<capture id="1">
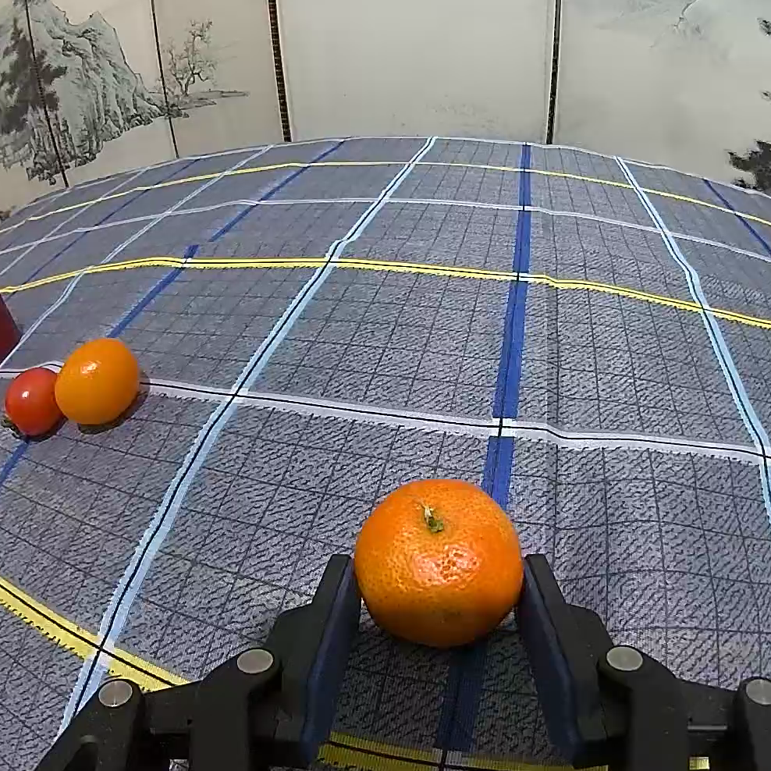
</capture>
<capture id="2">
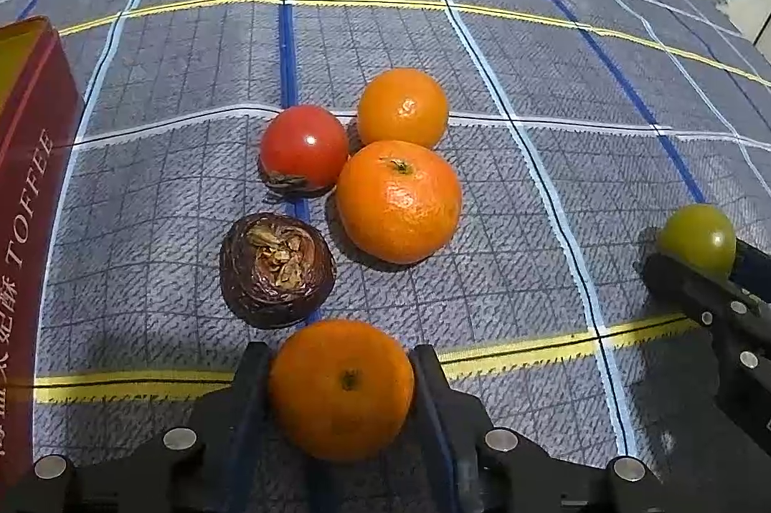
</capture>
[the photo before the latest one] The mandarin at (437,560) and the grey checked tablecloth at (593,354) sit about 5.1 inches from each other.
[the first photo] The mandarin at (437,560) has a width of 1.5 inches.
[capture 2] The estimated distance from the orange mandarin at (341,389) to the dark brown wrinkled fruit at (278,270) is 1.6 inches.
